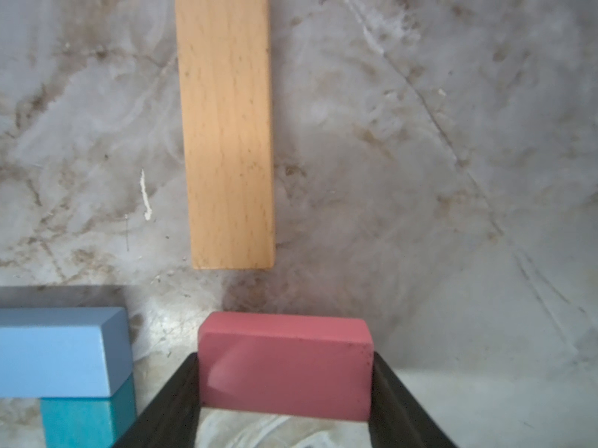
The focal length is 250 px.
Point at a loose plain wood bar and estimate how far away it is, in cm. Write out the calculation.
Location: (227, 132)
Edge pixels: (183, 135), (272, 133)
Span in pixels = √((272 − 183)² + (135 − 133)²) = 89 px
Actual span ≈ 3.0 cm
Distance = focal length × actual span ÷ span in pixels = 250 × 3.0 ÷ 89 = 8.4 cm
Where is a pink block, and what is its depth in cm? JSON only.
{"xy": [285, 360], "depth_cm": 8.4}
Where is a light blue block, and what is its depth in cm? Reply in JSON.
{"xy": [34, 352], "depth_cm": 9.5}
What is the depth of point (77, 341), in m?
0.09
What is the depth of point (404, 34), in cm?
9.1
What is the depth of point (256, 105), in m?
0.08
